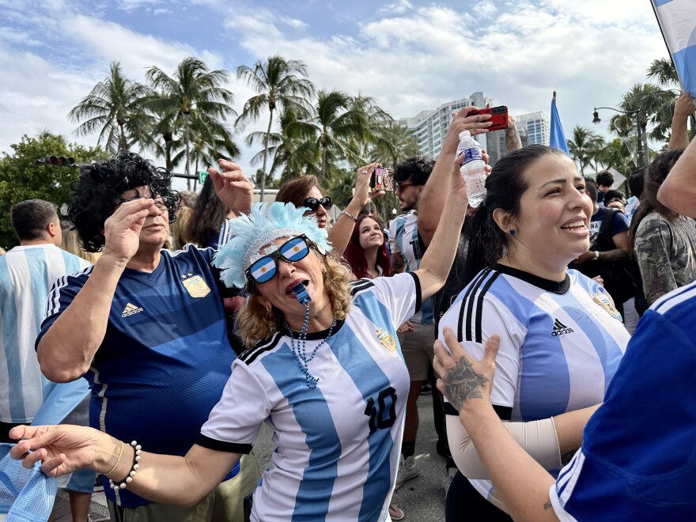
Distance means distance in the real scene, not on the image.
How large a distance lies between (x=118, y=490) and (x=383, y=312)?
1.40m

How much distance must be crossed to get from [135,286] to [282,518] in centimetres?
121

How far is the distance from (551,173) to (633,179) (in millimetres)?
3652

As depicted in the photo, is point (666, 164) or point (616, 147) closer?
point (666, 164)

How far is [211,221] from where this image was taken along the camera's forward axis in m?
3.69

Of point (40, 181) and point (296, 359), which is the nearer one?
point (296, 359)

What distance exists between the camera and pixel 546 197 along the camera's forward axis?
1.79 m

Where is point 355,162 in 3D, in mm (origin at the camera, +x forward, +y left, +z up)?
(31078, -496, 6500)

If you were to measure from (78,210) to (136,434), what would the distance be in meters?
1.11

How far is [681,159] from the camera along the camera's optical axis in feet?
3.45

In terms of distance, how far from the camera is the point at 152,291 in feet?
7.26

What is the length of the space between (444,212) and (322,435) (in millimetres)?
1307

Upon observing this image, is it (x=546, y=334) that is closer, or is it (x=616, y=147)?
(x=546, y=334)

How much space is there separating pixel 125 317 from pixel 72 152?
3692cm

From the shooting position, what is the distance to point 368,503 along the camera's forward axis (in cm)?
176

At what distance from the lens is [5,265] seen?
11.7ft

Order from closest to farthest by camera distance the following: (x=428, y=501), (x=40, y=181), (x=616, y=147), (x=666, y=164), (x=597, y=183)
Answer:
1. (x=666, y=164)
2. (x=428, y=501)
3. (x=597, y=183)
4. (x=40, y=181)
5. (x=616, y=147)

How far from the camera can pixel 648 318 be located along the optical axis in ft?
2.75

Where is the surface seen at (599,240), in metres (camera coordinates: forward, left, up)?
(5.30, -2.83, 0.24)

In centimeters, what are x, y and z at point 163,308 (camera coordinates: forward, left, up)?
(219, 86, -22)

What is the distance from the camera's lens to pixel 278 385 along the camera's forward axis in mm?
1683

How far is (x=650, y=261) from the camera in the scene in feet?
10.3

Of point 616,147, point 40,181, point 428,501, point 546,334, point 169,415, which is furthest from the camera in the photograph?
point 616,147
